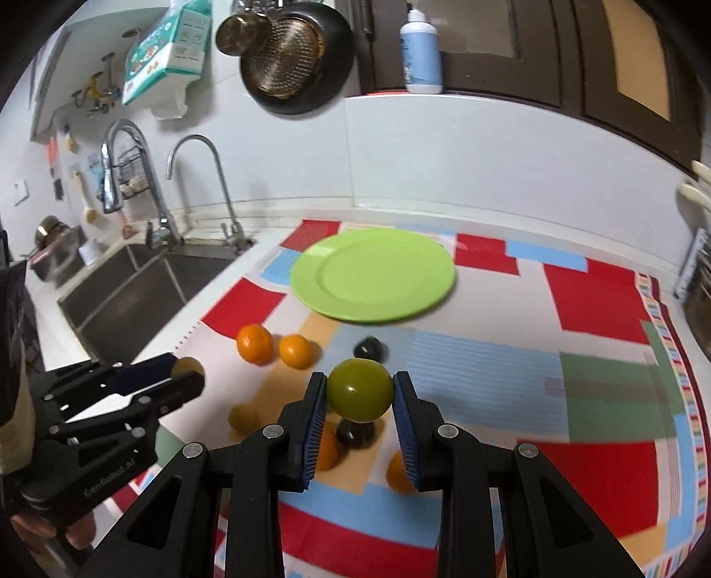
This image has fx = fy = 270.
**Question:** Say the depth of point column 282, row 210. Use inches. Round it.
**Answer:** Roughly 20in from the viewpoint.

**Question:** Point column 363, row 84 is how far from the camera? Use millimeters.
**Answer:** 369mm, roughly.

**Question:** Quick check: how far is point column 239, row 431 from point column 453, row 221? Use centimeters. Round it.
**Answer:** About 41cm.

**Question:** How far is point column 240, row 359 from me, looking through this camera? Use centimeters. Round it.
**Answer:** 27cm.

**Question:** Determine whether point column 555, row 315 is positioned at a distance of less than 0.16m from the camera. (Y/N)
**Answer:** N

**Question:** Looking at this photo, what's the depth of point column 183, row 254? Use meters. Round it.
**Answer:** Close to 0.55m.

